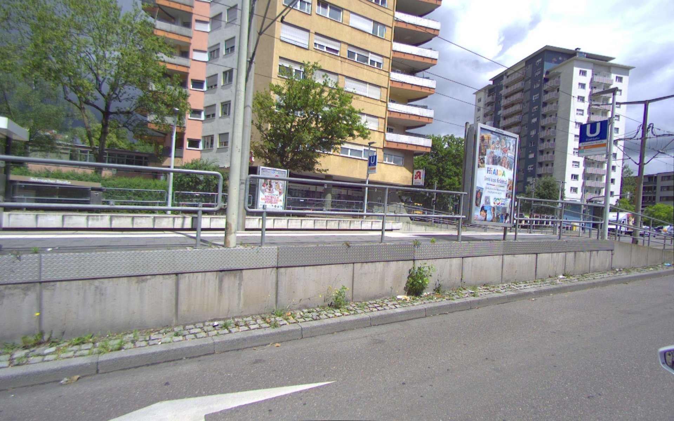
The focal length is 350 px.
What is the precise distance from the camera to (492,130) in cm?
689

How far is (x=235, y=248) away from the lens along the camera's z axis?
4.26m

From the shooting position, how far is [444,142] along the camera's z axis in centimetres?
4393

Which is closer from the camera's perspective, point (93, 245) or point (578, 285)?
point (93, 245)

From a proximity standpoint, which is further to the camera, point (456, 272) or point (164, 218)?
point (164, 218)

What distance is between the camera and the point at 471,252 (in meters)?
6.54

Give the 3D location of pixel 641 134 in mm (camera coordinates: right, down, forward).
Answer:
(20757, -5211, 23798)

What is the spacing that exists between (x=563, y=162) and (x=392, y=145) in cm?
6208

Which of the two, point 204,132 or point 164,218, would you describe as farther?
point 204,132

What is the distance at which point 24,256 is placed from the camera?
3250mm

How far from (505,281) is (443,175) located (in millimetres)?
35050

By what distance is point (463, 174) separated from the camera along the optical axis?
21.8 feet

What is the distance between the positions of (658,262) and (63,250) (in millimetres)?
14993

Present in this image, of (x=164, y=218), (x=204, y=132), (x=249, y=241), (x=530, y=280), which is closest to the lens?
(x=249, y=241)

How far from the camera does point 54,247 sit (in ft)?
11.9

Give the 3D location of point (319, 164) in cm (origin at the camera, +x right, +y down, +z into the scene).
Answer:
(-171, -400, 2968)

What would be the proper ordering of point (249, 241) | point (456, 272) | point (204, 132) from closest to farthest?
point (249, 241), point (456, 272), point (204, 132)

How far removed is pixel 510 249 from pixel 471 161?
79.0 inches

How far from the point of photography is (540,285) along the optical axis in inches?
266

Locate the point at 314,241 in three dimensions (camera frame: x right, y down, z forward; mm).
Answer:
(-354, 389, 4844)

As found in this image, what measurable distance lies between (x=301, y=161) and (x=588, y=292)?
20238 millimetres

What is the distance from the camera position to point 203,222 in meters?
12.4

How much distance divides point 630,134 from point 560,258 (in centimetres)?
2313
